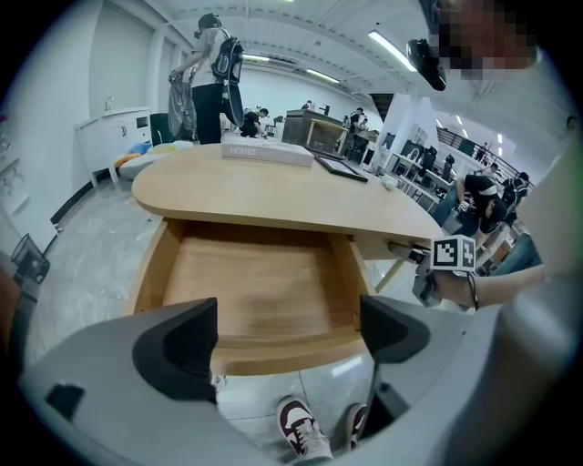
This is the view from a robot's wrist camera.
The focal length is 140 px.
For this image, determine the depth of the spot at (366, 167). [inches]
133.2 in.
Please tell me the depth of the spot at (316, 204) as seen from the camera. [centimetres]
23.8 cm.
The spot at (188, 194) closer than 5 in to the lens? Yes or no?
No.
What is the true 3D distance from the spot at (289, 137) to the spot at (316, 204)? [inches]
71.5 in.
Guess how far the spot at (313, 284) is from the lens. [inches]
9.7 in.
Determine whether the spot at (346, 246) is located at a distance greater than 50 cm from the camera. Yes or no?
No.
